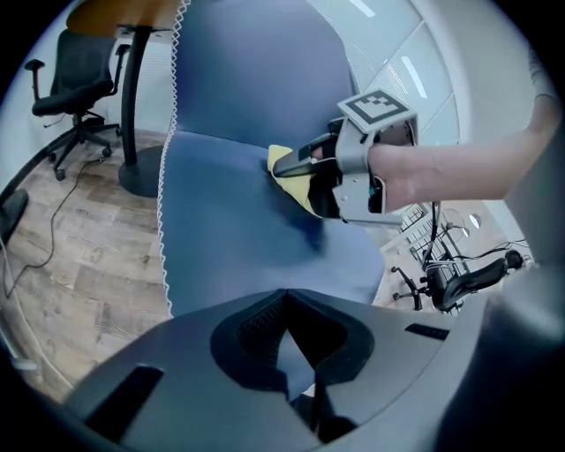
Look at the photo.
Of the cloth at [297, 187] and the seat at [230, 212], the one in front from the camera's view is the seat.
A string stretched from the cloth at [297, 187] to the seat at [230, 212] would measure ten centimetres.
How much farther the surface at [304, 201] is than the surface at [222, 206] from the camera: five centimetres.
Seen from the camera, the surface at [184, 214] lies at a depth of eleven centimetres.
The front-to-back separation from the surface at [380, 219] back to the surface at [291, 153] is six centimetres.
The surface at [294, 244] has a depth from the camera of sixteen centimetres.
The surface at [312, 143] is at a depth of fifteen centimetres.
